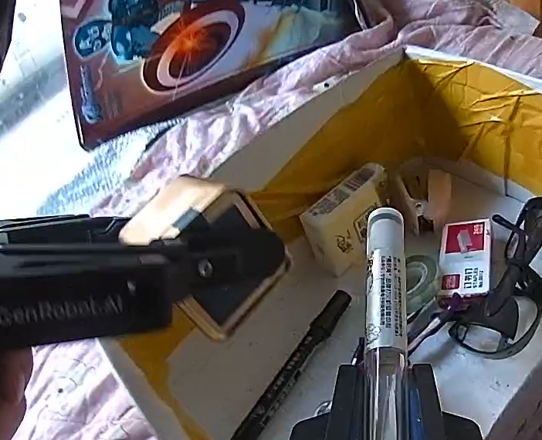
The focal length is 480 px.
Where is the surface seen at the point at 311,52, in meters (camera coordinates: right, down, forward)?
(0.046, -0.221, 0.602)

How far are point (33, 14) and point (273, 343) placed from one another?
443.4cm

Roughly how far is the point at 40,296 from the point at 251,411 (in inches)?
8.43

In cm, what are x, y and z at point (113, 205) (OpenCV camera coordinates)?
(-19.0, -1.9, 54.8)

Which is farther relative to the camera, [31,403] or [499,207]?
[31,403]

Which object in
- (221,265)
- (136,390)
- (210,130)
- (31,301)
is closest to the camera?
(31,301)

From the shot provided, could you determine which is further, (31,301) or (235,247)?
(235,247)

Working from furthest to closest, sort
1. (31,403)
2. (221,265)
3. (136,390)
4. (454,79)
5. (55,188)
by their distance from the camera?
(55,188) → (31,403) → (454,79) → (136,390) → (221,265)

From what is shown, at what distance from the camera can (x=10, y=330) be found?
10.2 cm

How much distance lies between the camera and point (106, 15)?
2.147ft

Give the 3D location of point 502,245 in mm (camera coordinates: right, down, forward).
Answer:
(170, 18, 322)

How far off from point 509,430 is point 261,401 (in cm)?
17.4

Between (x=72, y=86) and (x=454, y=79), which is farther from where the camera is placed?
(x=72, y=86)

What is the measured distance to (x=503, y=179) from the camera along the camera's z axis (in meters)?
0.350

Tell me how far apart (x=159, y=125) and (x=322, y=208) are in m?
0.352

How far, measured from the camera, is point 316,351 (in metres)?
0.314

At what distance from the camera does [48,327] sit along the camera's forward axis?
0.349ft

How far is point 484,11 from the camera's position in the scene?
0.587 metres

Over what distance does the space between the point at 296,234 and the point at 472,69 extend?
0.181m

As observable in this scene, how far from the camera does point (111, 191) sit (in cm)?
56.9

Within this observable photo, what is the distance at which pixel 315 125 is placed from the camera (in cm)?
33.6

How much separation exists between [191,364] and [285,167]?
157 millimetres

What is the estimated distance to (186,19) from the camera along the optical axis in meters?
0.633
